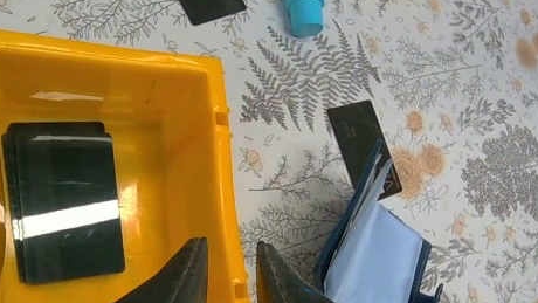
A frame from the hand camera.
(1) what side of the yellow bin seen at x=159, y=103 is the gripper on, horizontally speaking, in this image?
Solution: right
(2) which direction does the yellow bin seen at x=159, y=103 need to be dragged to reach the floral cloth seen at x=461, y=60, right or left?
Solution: right
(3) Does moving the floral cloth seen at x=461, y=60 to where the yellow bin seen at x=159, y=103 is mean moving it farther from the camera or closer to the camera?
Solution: closer
